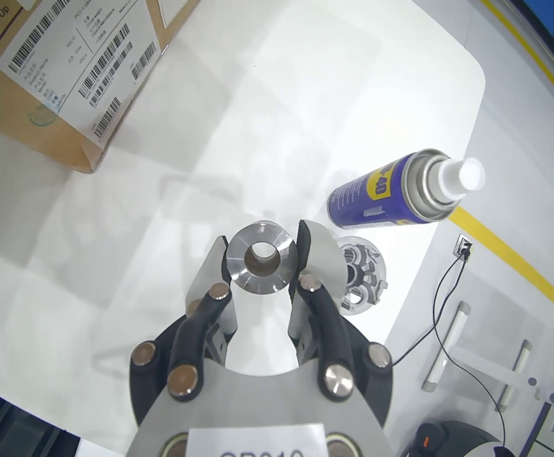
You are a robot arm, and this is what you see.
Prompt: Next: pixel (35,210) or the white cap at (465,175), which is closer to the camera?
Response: the white cap at (465,175)

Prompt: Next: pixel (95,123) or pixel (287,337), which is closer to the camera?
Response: pixel (95,123)

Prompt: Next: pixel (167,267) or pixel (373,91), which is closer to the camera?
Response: pixel (167,267)

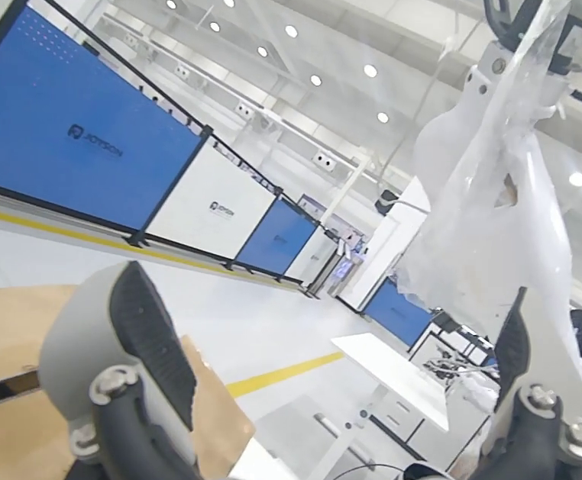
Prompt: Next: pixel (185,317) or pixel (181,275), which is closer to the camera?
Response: pixel (185,317)

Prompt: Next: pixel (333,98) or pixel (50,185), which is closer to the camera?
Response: pixel (50,185)

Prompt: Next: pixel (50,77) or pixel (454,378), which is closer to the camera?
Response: pixel (454,378)

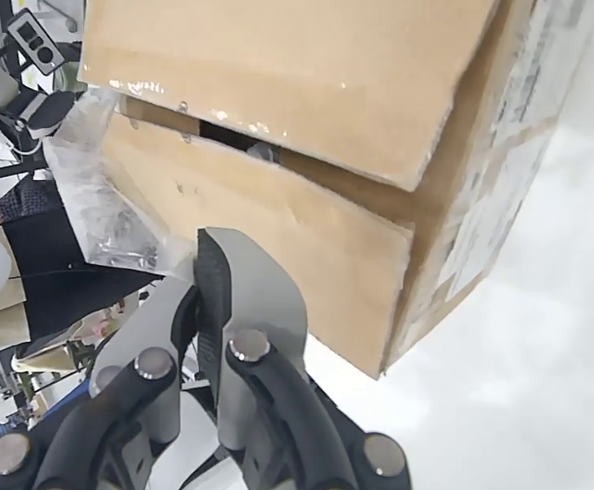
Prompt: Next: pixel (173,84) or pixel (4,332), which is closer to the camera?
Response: pixel (173,84)

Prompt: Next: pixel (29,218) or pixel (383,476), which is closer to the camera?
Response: pixel (383,476)

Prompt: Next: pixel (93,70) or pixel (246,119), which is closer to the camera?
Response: pixel (246,119)

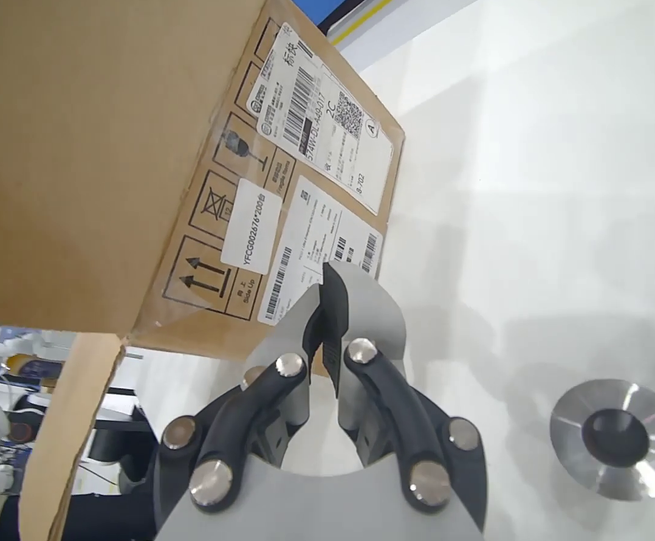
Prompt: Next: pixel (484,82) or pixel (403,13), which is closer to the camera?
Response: pixel (484,82)

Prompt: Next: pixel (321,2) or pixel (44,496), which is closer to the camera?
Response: pixel (44,496)

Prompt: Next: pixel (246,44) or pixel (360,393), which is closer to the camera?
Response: pixel (360,393)

